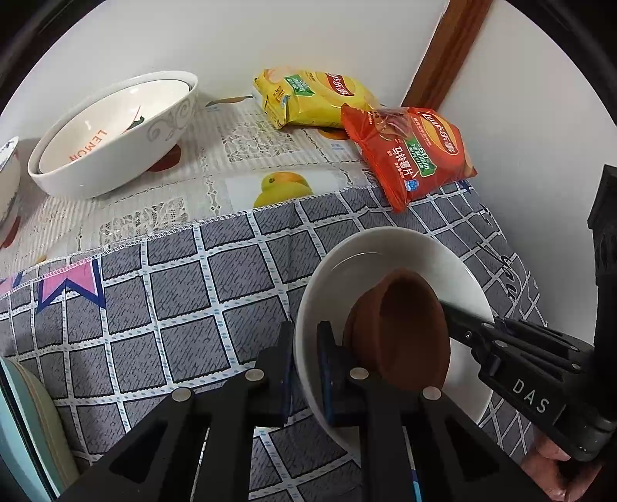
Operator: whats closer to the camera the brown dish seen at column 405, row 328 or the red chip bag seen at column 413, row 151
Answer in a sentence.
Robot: Depth-wise, of the brown dish seen at column 405, row 328 and the red chip bag seen at column 413, row 151, the nearer is the brown dish.
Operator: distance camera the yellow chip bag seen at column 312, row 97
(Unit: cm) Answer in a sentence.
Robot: In this image, the depth of the yellow chip bag seen at column 312, row 97 is roughly 21.4 cm.
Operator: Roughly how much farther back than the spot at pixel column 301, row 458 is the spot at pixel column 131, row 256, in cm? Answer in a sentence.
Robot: Seen from the camera, the spot at pixel column 131, row 256 lies further off than the spot at pixel column 301, row 458 by about 2.9 cm.
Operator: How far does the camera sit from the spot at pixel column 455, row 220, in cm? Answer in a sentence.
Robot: The camera is separated from the spot at pixel column 455, row 220 by 23.5 cm.
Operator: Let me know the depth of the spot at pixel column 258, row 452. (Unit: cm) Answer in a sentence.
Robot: The spot at pixel column 258, row 452 appears at a camera distance of 10.6 cm.
